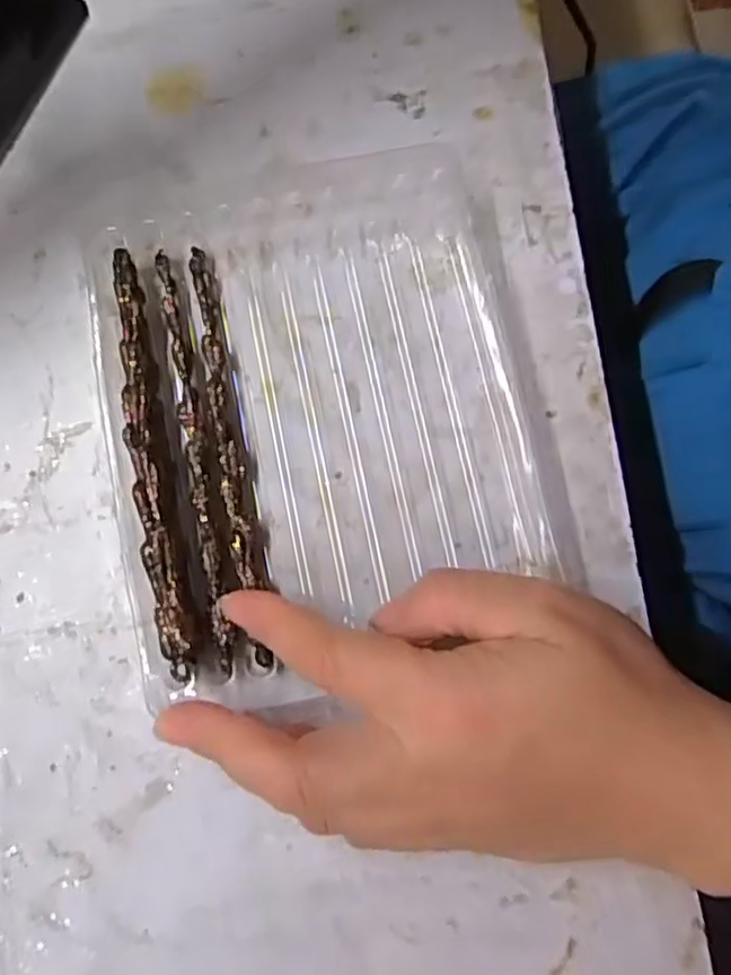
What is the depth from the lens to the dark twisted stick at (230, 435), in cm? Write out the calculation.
Edges: (196, 247), (266, 672)
Real size across the line of sight ≈ 15.4 cm
Size in pixels = √((266 - 196)² + (672 - 247)²) = 431 px
Focal length ≈ 730 px
Distance from the camera = focal length · real size / size in pixels = 730 · 15.4 / 431 = 26.1 cm
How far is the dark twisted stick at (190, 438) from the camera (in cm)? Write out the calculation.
Edges: (165, 254), (231, 675)
Real size across the line of sight ≈ 14.9 cm
Size in pixels = √((231 - 165)² + (675 - 254)²) = 426 px
Distance from the camera = focal length · real size / size in pixels = 730 · 14.9 / 426 = 25.5 cm
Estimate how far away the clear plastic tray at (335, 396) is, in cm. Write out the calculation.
Edges: (213, 190), (329, 714)
Real size across the line of sight ≈ 19.4 cm
Size in pixels = √((329 - 213)² + (714 - 190)²) = 537 px
Distance from the camera = focal length · real size / size in pixels = 730 · 19.4 / 537 = 26.4 cm
